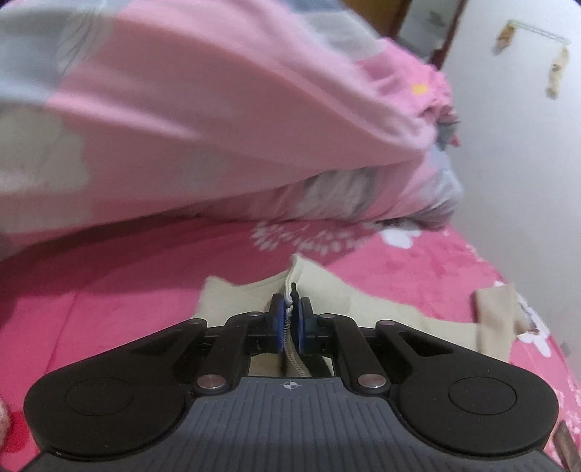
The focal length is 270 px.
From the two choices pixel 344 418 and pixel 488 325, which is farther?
pixel 488 325

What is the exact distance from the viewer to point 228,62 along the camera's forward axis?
0.478 feet

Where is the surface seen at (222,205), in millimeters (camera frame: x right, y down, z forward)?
(-91, -42, 347)

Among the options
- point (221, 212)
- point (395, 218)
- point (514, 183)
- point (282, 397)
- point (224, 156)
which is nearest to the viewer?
point (282, 397)

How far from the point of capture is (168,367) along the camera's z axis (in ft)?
0.201

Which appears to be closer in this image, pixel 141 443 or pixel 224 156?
pixel 141 443

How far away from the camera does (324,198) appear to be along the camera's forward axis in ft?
1.331

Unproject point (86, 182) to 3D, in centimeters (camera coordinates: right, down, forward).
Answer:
(-15.8, -4.3, 16.2)

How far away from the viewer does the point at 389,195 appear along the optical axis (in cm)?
46.5

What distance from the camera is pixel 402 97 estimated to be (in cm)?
30.9

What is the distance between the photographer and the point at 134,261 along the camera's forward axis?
0.845 ft

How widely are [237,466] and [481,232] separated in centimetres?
161.4

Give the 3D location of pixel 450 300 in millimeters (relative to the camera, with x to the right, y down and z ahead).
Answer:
(260, 103, 386)

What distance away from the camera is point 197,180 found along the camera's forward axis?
0.225 metres

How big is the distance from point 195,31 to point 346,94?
0.129 meters

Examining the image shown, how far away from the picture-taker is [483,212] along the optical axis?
1.235m

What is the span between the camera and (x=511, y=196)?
1.064 meters

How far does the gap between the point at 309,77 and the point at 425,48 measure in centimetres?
234.8

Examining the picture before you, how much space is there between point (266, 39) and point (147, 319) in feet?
0.815

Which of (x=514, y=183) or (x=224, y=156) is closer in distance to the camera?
(x=224, y=156)

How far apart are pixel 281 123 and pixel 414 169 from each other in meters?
0.359

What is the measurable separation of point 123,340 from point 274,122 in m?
0.223

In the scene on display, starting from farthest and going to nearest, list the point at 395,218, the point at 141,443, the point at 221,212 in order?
the point at 395,218
the point at 221,212
the point at 141,443
